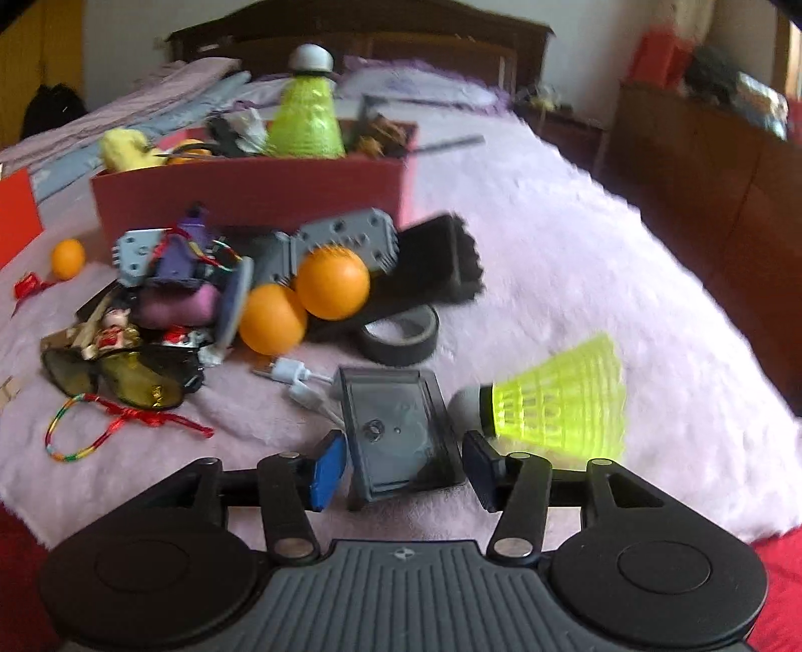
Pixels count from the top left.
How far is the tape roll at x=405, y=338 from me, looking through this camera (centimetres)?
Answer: It's roughly 21.2 cm from the lens.
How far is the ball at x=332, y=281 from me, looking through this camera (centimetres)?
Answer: It's roughly 18.3 cm from the lens.
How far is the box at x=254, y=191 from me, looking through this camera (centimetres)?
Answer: It's roughly 21.5 cm from the lens.
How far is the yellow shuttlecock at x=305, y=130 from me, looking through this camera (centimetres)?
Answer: It's roughly 21.3 cm from the lens.
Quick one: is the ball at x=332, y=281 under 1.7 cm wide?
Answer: No
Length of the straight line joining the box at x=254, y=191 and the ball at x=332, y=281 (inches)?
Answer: ~3.9 in
